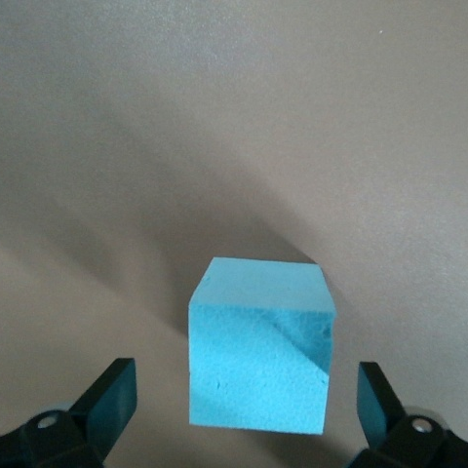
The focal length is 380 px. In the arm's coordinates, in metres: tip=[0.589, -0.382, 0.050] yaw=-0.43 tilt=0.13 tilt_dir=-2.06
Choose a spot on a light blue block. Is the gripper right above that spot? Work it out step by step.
Light blue block: pixel (260, 356)
Where the gripper would land: (247, 381)
Gap right in the image ≈ 0.007 m
Gap up in the image ≈ 0.014 m
Image right, in the arm's axes = (cos(yaw), sin(yaw)) = (cos(-0.43), sin(-0.43)) = (0.909, -0.417)
Image up, in the arm's axes = (-sin(yaw), cos(yaw)) = (0.417, 0.909)
Move = gap right × image right + gap up × image up = 0.007 × (0.909, -0.417) + 0.014 × (0.417, 0.909) = (0.012, 0.010) m
New position = tip + move = (0.589, -0.382) + (0.012, 0.010) = (0.601, -0.372) m
Distance to move = √(0.012² + 0.010²) = 0.016 m
Lined up (within 0.02 m)? 0.016 < 0.02, so yes
